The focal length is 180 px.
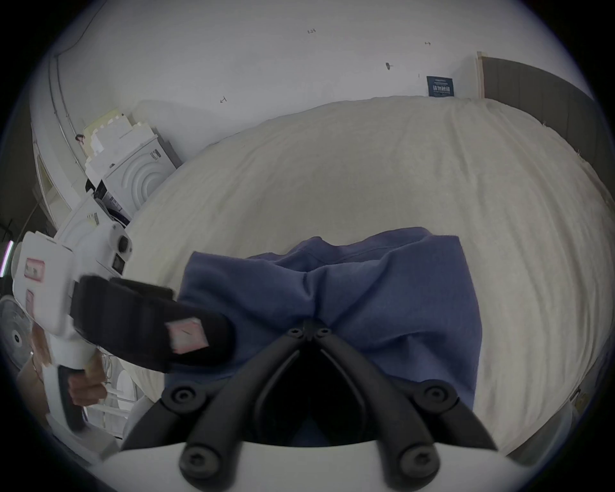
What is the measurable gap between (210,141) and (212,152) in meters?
0.49

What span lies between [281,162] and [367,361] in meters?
0.33

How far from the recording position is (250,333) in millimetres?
121

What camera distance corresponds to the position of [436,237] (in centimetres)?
10.5

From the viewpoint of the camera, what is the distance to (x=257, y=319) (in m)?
0.12

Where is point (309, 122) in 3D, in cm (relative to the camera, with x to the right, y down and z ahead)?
(0.6, -39.1, 49.0)

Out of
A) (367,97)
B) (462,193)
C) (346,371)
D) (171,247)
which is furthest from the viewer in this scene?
(367,97)

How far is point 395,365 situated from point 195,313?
5.17 inches

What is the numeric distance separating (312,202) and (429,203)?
13.1 centimetres

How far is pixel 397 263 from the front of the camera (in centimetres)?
10.8

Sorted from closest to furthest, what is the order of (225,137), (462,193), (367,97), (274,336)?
(274,336)
(462,193)
(367,97)
(225,137)

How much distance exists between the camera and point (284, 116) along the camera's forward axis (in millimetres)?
826

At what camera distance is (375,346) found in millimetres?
96

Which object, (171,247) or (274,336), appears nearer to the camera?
(274,336)

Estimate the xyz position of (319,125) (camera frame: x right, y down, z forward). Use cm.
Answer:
(3.3, -32.8, 42.5)

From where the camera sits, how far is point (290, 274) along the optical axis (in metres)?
0.13

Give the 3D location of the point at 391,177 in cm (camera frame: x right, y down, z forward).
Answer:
(10.2, -8.4, 19.7)

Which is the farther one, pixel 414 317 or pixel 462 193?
pixel 462 193

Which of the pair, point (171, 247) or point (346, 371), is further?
point (171, 247)

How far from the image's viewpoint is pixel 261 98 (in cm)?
81.7

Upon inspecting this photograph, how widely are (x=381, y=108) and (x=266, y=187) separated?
0.47m

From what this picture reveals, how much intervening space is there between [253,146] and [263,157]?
16.5 cm

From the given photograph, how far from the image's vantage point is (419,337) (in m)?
0.09
